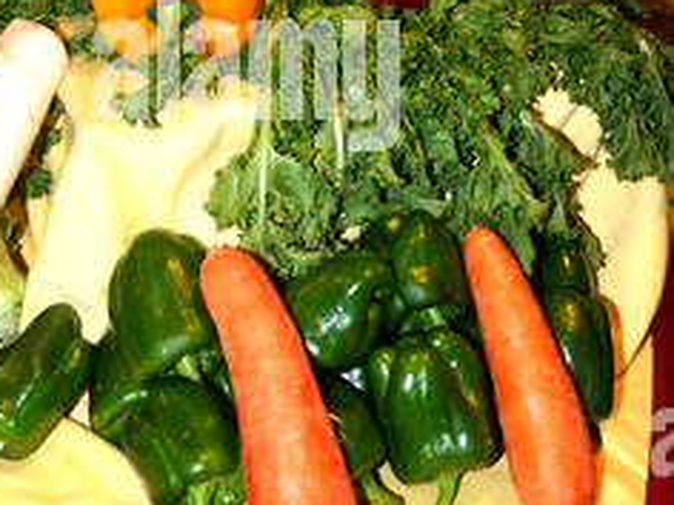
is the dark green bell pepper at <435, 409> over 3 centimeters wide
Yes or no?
yes

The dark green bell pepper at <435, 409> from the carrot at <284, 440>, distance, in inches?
About 3.7 inches apart.

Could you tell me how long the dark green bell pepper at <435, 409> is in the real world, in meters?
It's 0.098 meters long.

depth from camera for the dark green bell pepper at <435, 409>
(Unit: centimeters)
88.6 centimeters or so.

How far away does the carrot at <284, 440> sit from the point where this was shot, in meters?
0.844 meters.

